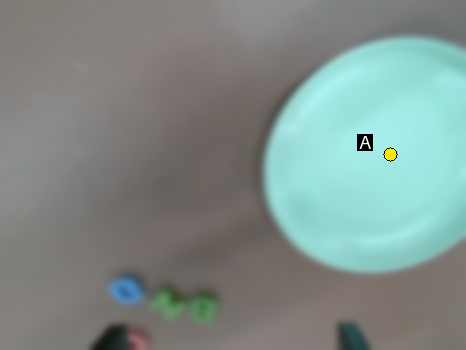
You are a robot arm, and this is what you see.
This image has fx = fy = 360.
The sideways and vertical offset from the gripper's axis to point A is 126 mm to the right and 82 mm up.
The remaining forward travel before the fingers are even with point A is 145 mm.
